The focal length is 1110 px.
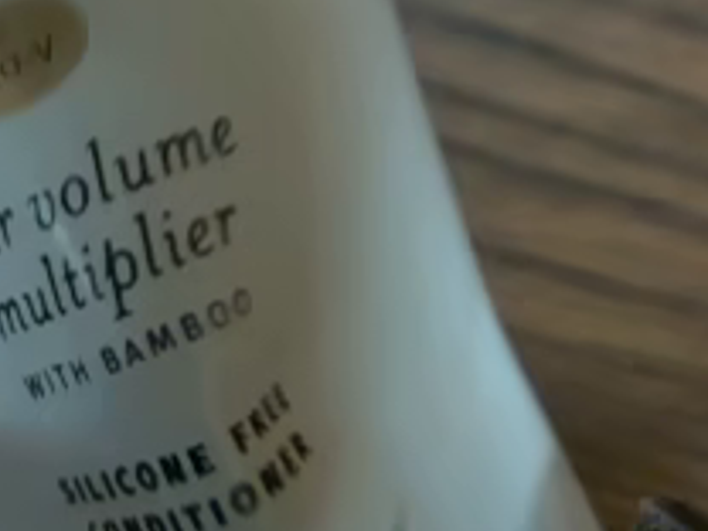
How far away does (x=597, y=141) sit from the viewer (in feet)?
0.405

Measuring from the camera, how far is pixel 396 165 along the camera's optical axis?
0.117m

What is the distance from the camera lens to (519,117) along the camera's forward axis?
122mm

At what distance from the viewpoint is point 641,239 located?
0.417ft

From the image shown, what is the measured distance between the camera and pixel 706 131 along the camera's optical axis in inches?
4.94

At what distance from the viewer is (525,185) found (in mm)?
123

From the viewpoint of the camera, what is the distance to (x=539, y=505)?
0.127m

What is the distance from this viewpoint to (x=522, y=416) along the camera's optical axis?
0.418ft

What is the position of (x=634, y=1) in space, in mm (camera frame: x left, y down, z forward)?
(-29, -28, 121)

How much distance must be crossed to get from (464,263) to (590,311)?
0.016 meters

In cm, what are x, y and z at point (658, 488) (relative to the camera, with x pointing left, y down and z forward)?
(-3.4, 2.5, 13.4)

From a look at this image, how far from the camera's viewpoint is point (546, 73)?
0.397 ft

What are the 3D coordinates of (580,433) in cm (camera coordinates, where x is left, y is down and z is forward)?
(-2.5, 1.8, 13.1)
